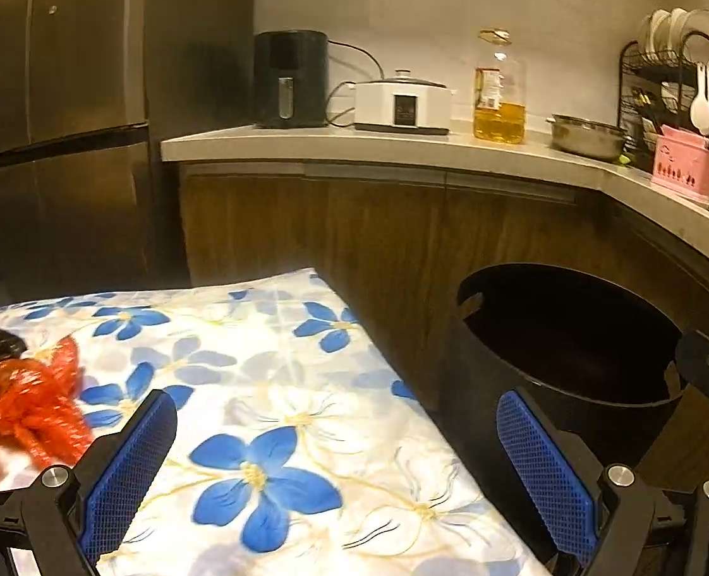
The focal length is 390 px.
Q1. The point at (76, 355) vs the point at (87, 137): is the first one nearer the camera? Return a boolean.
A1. true

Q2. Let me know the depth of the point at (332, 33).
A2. 43.9 in

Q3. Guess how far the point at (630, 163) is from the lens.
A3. 40.2 in

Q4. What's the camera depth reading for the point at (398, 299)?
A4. 35.0 in

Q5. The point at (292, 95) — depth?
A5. 38.7 in

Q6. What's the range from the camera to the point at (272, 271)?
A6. 35.7 in

